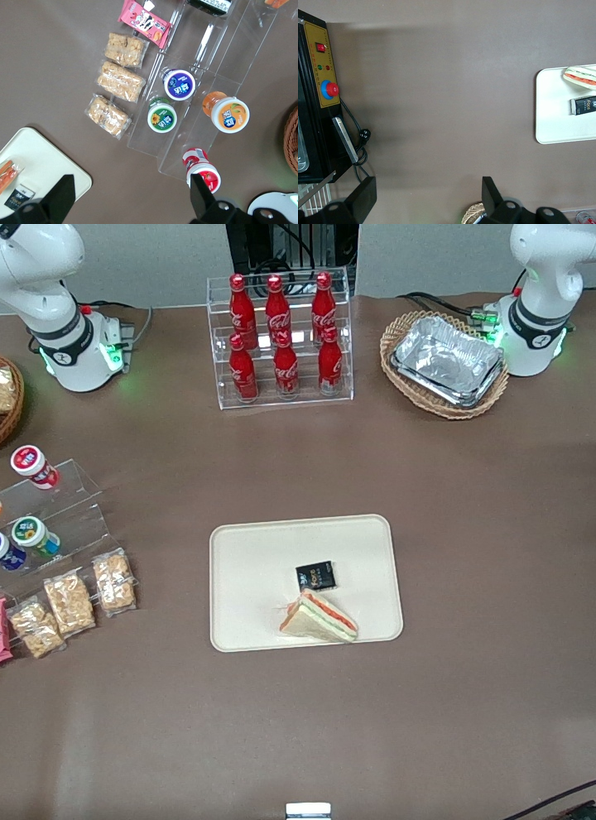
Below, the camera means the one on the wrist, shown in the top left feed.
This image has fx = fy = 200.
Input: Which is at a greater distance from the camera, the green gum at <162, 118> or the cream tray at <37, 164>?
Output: cream tray
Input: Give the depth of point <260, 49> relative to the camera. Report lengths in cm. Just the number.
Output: 48.8
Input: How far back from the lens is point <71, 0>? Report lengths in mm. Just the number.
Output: 469
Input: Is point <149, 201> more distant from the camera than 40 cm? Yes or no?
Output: Yes.
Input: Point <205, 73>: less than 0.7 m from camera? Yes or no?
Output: Yes.
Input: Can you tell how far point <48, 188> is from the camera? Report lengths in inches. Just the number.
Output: 24.1
